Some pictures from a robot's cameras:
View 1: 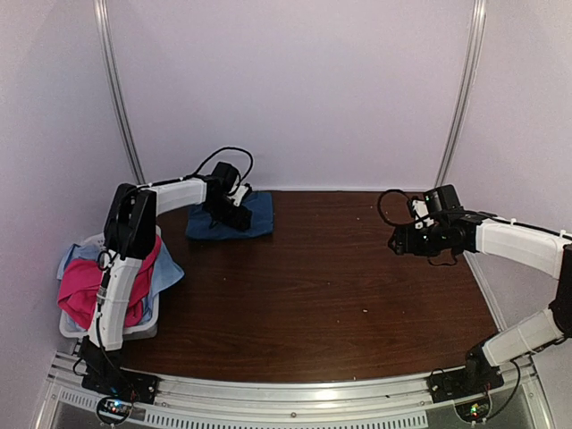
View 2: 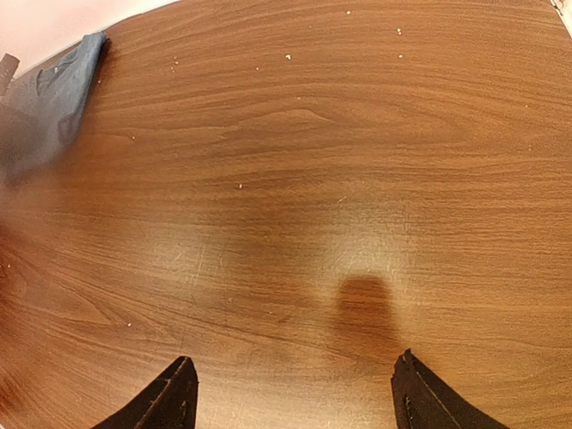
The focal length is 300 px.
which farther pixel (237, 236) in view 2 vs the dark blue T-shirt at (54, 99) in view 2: The dark blue T-shirt at (54, 99) in view 2.
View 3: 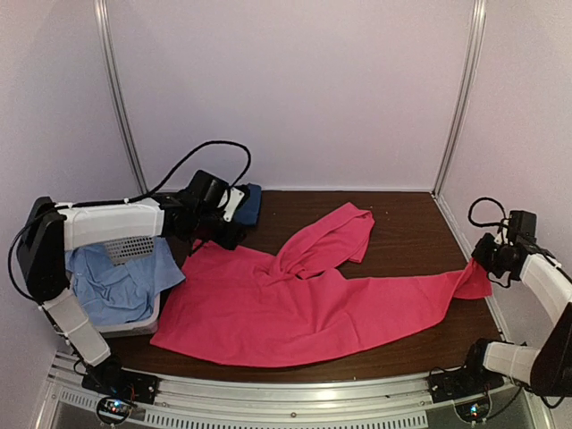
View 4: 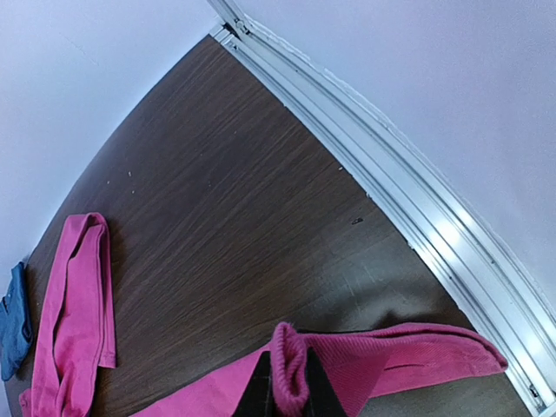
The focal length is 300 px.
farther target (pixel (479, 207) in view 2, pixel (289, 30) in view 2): Pixel (289, 30) in view 2.
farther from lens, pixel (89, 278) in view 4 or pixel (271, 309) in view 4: Pixel (89, 278) in view 4.
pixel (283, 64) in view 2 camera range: 0.265 m.
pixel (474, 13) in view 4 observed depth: 0.080 m.
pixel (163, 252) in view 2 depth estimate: 0.245 m.
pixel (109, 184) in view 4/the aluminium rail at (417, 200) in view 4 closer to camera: The aluminium rail at (417, 200) in view 4.
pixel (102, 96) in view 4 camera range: 0.414 m.
